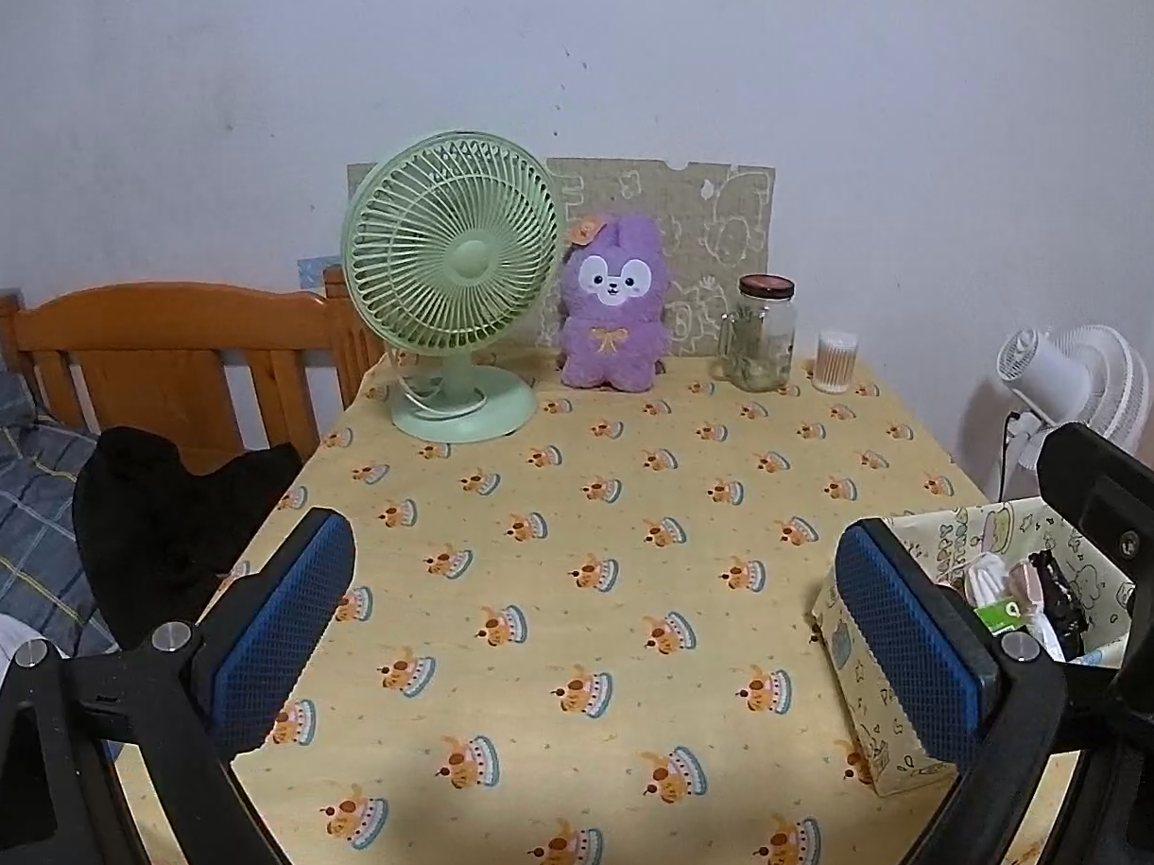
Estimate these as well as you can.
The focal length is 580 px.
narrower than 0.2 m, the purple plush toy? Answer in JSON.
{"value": true}
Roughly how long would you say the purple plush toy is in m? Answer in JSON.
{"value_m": 0.22}
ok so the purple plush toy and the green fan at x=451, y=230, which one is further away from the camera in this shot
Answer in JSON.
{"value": "purple plush toy"}
